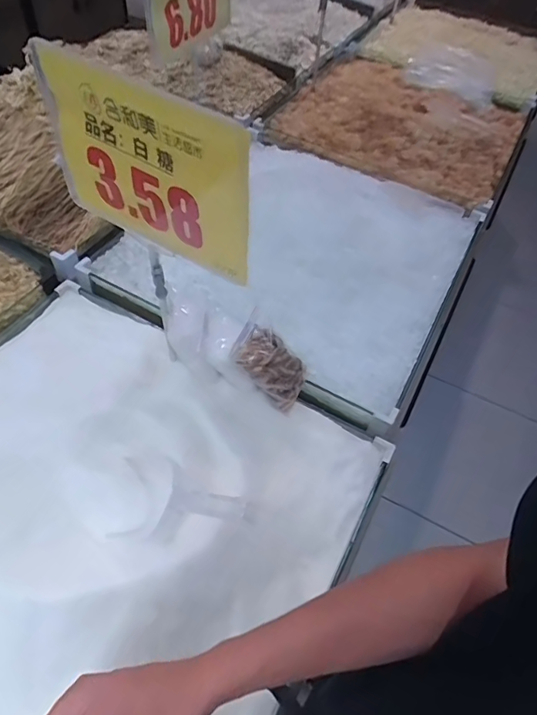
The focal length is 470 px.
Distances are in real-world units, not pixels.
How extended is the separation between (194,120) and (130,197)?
0.186 meters

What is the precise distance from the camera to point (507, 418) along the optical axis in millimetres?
1859

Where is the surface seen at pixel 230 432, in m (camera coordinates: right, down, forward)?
(-0.067, 0.131, 0.816)

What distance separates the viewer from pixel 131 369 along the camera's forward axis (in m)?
0.826

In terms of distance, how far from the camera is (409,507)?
162.3 centimetres

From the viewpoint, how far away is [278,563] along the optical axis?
717 millimetres

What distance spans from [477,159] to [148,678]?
163.8cm

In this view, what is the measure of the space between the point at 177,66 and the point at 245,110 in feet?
0.904

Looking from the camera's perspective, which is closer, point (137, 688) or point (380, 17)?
point (137, 688)

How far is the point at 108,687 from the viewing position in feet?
1.284

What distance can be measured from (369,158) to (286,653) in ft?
4.385

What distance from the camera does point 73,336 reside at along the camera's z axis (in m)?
0.915

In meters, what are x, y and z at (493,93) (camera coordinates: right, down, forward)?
(0.854, -1.004, 1.764)

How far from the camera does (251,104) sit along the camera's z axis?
1526 mm

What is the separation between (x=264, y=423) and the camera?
84.9cm

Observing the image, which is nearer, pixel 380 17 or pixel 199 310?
pixel 199 310

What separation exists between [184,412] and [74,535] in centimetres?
25.0

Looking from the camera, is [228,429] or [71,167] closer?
[71,167]

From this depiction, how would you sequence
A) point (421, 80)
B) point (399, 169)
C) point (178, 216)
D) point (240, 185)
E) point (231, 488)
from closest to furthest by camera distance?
point (240, 185) < point (178, 216) < point (231, 488) < point (399, 169) < point (421, 80)

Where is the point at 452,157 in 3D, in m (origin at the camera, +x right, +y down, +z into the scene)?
(0.587, -0.639, 1.487)

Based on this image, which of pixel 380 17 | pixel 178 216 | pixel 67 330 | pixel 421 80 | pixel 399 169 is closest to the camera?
pixel 178 216

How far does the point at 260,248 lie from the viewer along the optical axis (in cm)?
96.4

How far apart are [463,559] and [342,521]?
14.60 inches
